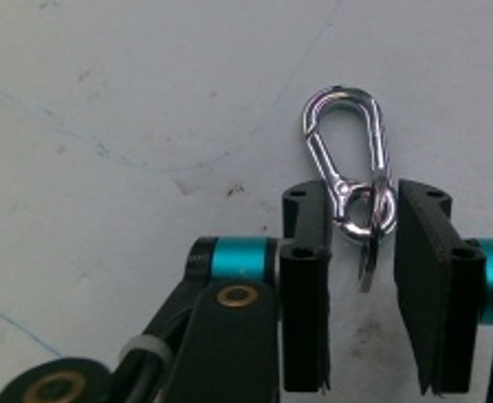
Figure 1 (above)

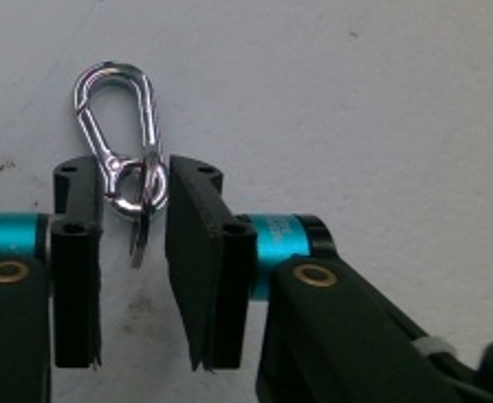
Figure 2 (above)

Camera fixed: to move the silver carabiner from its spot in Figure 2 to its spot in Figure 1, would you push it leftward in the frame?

no

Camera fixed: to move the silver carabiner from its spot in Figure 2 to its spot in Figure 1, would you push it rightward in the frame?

yes

